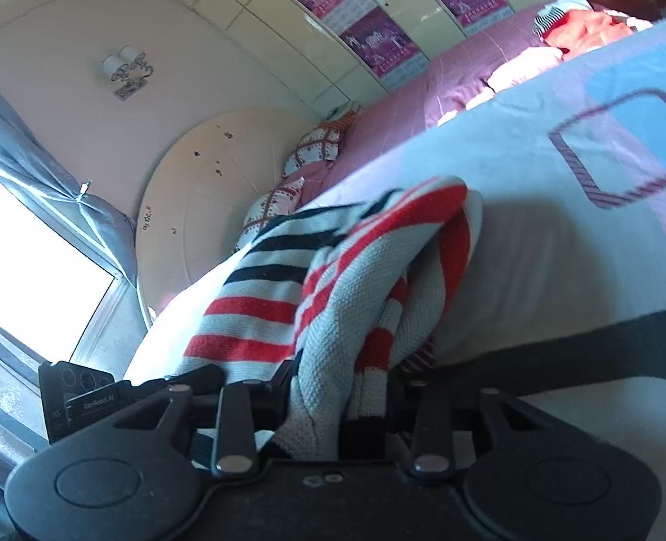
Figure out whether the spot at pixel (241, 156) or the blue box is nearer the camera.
Not in frame.
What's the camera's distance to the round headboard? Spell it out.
One hundred seventy-one centimetres.
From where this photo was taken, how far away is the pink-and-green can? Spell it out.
Pink-and-green can not visible.
